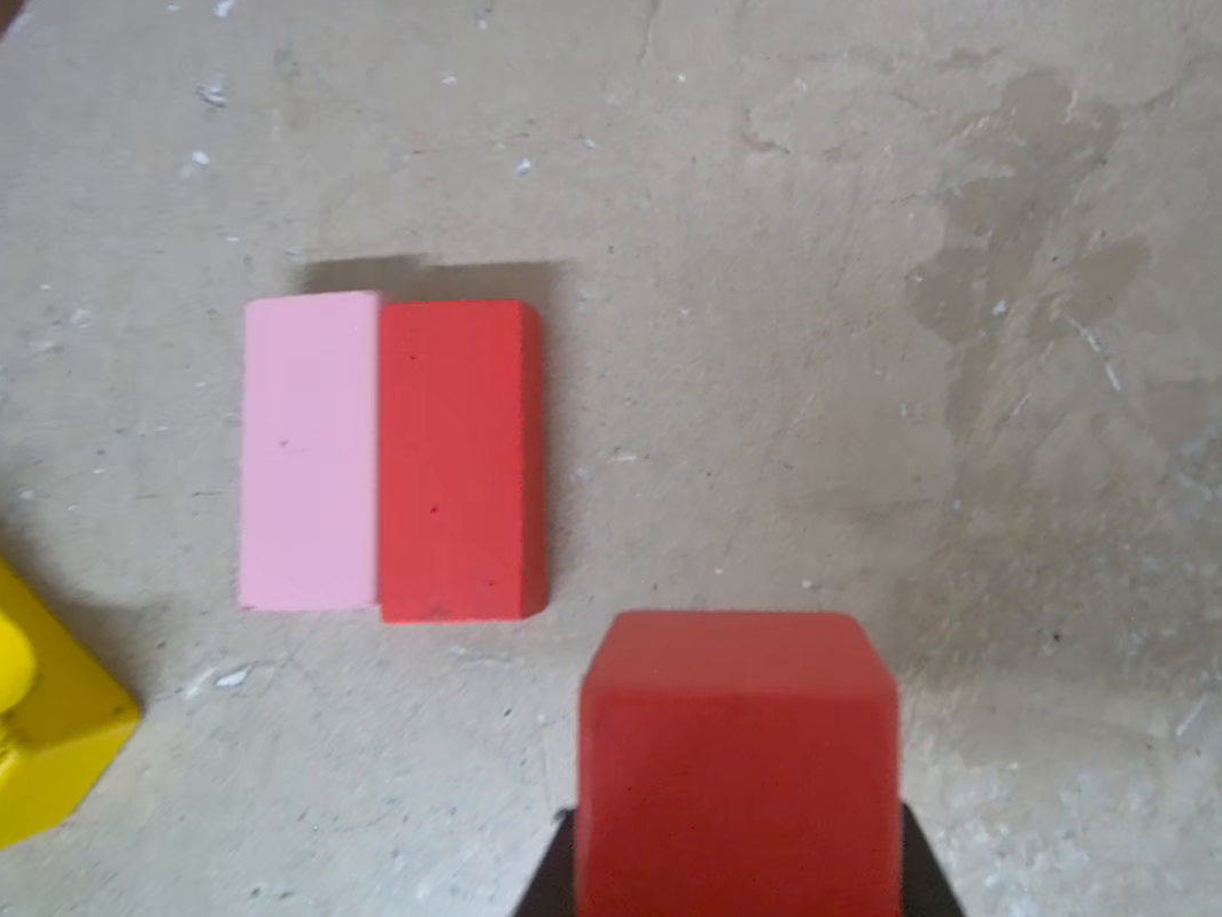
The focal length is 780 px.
1. Do you know how wide the pink block seen at (306,335) is in inches?
1.1
2. Tell which is farther away: the pink block seen at (306,335) or the red block seen at (736,713).
pink block
